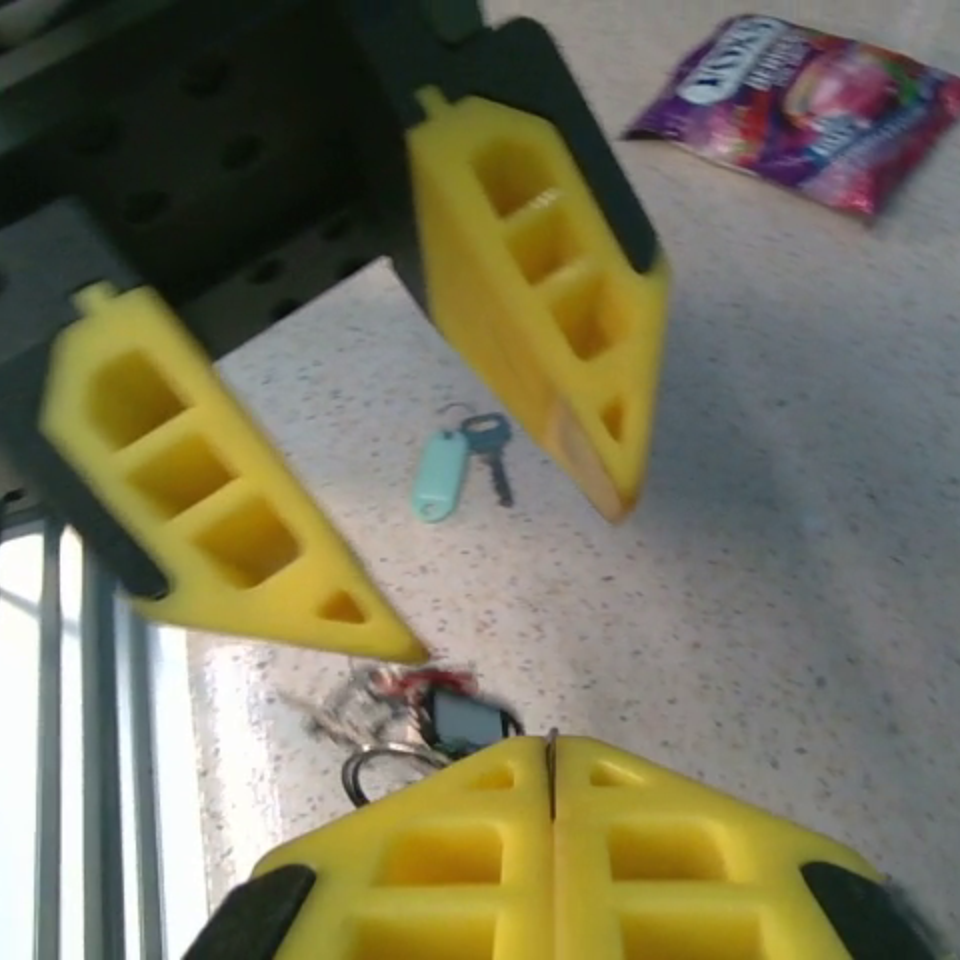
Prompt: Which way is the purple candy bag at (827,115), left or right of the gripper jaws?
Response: right

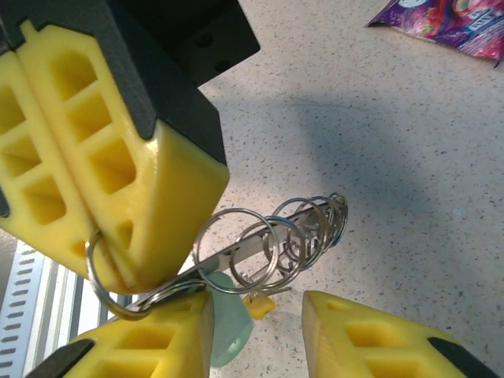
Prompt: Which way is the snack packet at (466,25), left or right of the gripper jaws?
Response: right

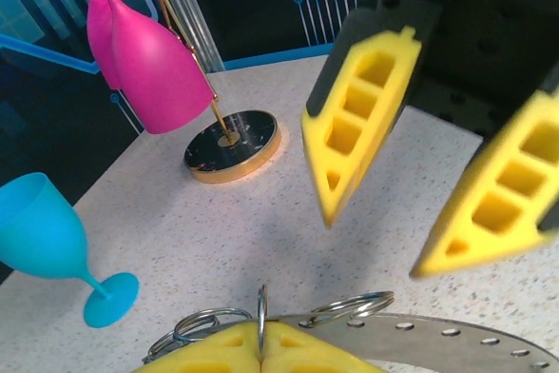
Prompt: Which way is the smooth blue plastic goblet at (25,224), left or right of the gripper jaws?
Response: left

